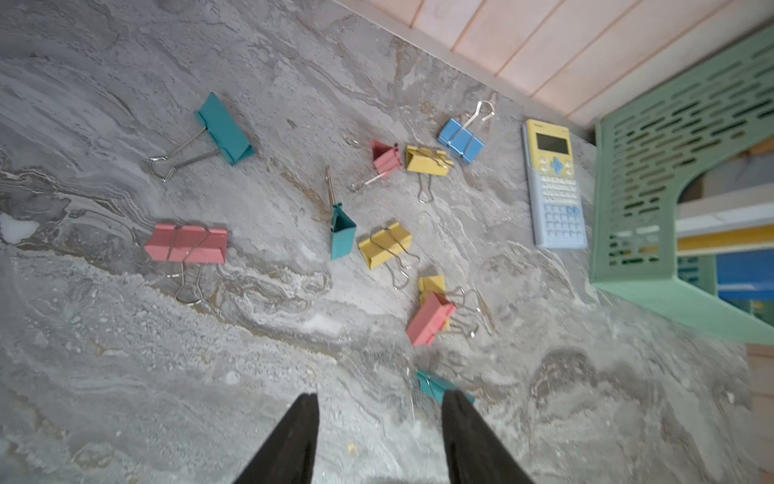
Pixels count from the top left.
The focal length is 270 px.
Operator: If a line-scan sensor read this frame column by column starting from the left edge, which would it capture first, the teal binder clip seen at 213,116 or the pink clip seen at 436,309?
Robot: the teal binder clip
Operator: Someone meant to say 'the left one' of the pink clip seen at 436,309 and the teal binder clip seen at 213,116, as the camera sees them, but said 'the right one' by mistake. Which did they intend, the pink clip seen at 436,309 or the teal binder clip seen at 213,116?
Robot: the teal binder clip
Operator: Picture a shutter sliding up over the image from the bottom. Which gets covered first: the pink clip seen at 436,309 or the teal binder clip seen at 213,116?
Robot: the pink clip
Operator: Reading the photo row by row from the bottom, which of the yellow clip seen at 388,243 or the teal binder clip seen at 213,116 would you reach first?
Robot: the yellow clip
